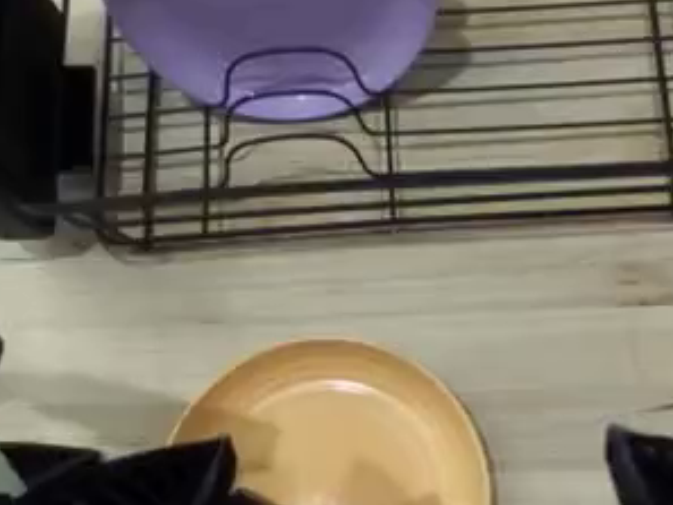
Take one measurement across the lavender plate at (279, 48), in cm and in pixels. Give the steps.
Real span ≈ 15.9 cm
Edge pixels: (134, 49), (420, 49)
Apparent span = 420 - 134 = 286 px
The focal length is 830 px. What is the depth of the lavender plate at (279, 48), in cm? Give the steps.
Depth = focal length × real span / apparent span = 830 × 15.9 / 286 = 46.1 cm
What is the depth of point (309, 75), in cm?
48.2
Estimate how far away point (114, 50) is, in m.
0.53
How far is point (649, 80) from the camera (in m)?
0.51
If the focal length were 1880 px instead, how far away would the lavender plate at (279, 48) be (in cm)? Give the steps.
Depth = focal length × real span / apparent span = 1880 × 15.9 / 286 = 104.5 cm
